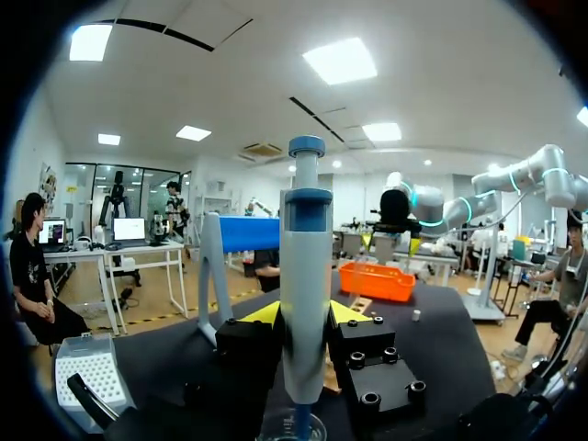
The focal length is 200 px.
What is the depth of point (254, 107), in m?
2.39
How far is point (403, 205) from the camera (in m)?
0.40
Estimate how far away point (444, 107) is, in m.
1.71
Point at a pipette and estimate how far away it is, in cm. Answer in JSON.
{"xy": [305, 304], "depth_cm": 8.0}
